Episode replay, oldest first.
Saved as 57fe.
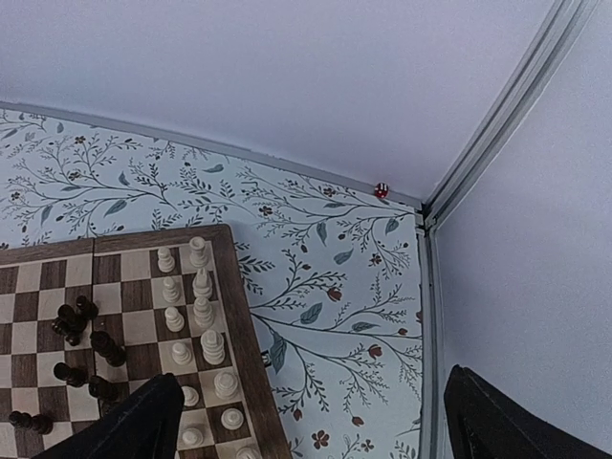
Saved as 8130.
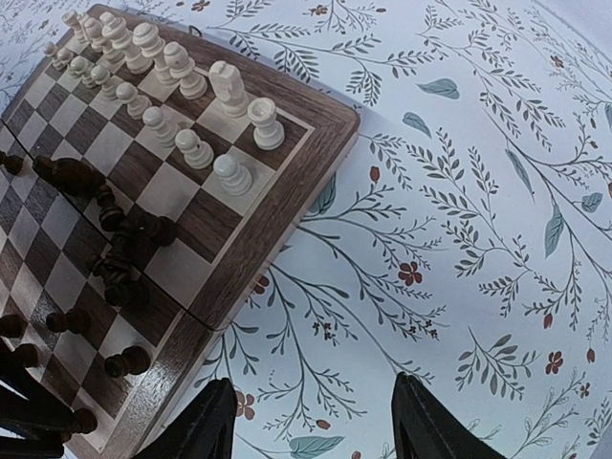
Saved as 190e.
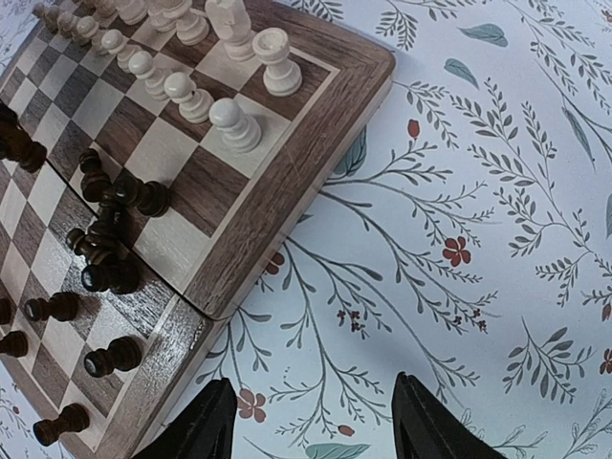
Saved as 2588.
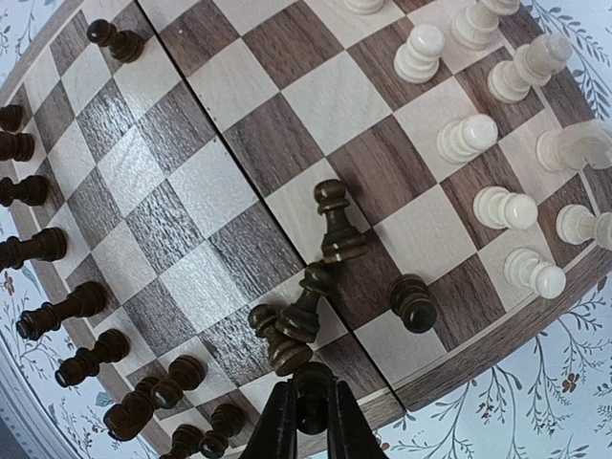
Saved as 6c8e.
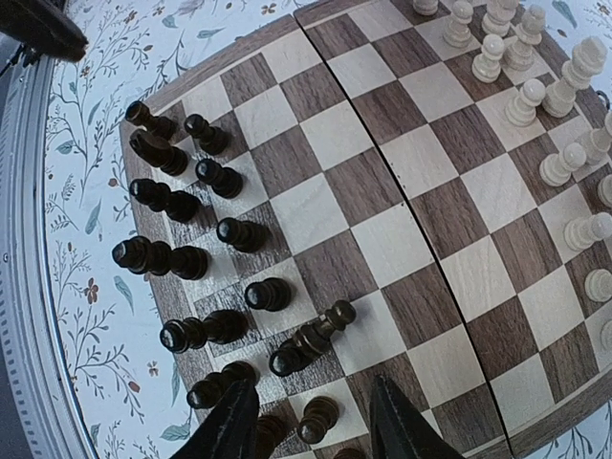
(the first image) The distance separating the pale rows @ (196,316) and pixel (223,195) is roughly 0.17m.
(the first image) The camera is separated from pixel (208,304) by 0.27m.
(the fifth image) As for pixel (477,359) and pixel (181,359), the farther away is pixel (181,359).
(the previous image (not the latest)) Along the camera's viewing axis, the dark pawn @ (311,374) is 0.10m out.
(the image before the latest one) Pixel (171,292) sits 0.13m from the camera.
